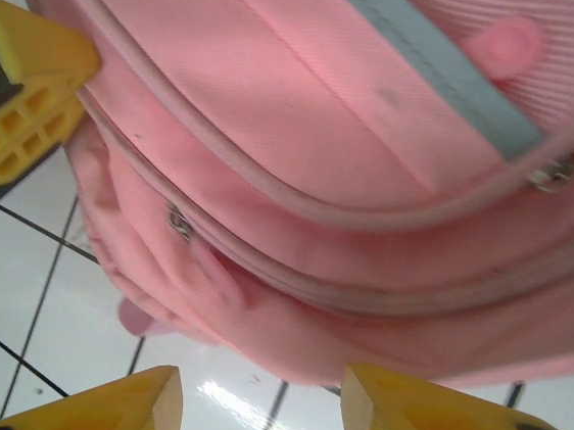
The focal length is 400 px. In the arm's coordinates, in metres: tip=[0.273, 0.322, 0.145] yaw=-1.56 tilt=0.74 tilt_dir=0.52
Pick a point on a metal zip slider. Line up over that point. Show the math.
Metal zip slider: at (178, 221)
Going straight down, the gripper lands at: (304, 364)
Offset right in the picture ≈ -0.040 m
Offset up in the picture ≈ 0.047 m
Picture right, in the arm's axes = (cos(yaw), sin(yaw)) = (cos(-1.56), sin(-1.56)) = (0.011, -1.000)
Picture up, in the arm's axes = (-sin(yaw), cos(yaw)) = (1.000, 0.011)
Move = offset right × picture right + offset up × picture up = -0.040 × (0.011, -1.000) + 0.047 × (1.000, 0.011) = (0.047, 0.041) m
Target = tip + move = (0.273, 0.322) + (0.047, 0.041) = (0.320, 0.363) m
Distance to move = √(0.047² + 0.041²) = 0.062 m
Already lined up (within 0.02 m)? 0.062 ≥ 0.02, so no
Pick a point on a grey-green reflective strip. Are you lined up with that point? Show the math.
Grey-green reflective strip: at (430, 52)
Going straight down, the gripper lands at: (304, 364)
Offset right in the picture ≈ 0.043 m
Offset up in the picture ≈ 0.082 m
Picture right, in the arm's axes = (cos(yaw), sin(yaw)) = (cos(-1.56), sin(-1.56)) = (0.011, -1.000)
Picture up, in the arm's axes = (-sin(yaw), cos(yaw)) = (1.000, 0.011)
Move = offset right × picture right + offset up × picture up = 0.043 × (0.011, -1.000) + 0.082 × (1.000, 0.011) = (0.082, -0.042) m
Target = tip + move = (0.273, 0.322) + (0.082, -0.042) = (0.355, 0.280) m
Distance to move = √(0.082² + (-0.042)²) = 0.092 m
Lined up (within 0.02 m)? 0.092 ≥ 0.02, so no
